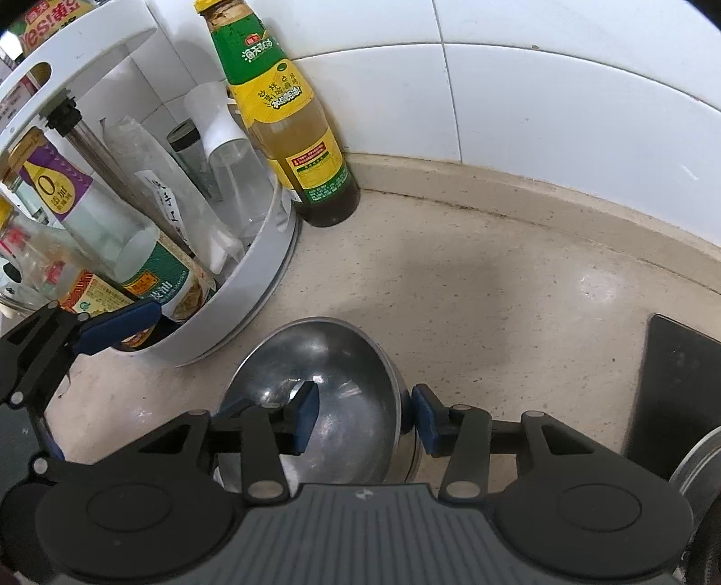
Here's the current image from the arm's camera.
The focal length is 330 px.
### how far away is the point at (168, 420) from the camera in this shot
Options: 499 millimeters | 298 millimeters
298 millimeters

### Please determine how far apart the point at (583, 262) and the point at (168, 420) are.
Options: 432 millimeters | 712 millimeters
432 millimeters

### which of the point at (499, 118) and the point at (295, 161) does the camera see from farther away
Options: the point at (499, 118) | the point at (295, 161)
the point at (295, 161)

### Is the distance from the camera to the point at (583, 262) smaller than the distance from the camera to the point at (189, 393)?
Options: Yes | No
Yes

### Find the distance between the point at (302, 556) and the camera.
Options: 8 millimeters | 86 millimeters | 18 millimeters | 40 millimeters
40 millimeters

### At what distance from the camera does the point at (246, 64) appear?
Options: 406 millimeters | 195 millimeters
195 millimeters

